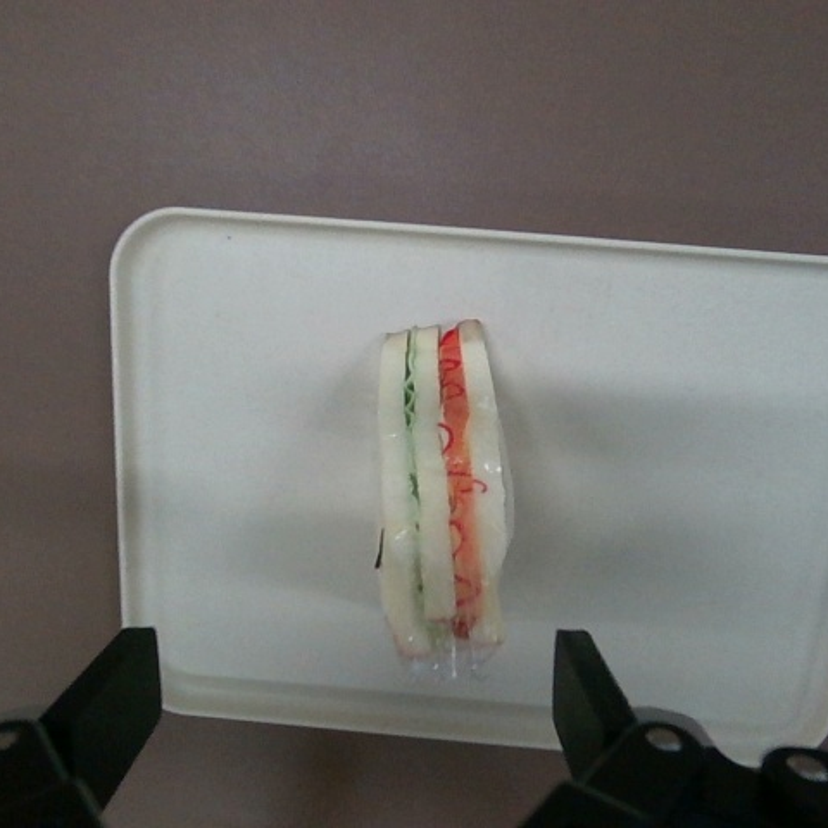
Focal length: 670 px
Q: When you look at this photo, can you tell me which of the two, the sandwich at x=439, y=502 or the cream tray at x=683, y=483, is positioned farther away from the camera that took it? Tell me briefly.
A: The cream tray lies farther out.
Q: Not the length, the width: how wide is the sandwich at x=439, y=502? Tell me briefly.
A: It's about 0.050 m across.
Q: I'd like to know the distance between the sandwich at x=439, y=502 and the cream tray at x=683, y=483. Tell me briefly.
A: I'd say 0.145 m.
Q: What's the span of the sandwich at x=439, y=502 along its longest direction? Tell me briefly.
A: Looks like 0.144 m.
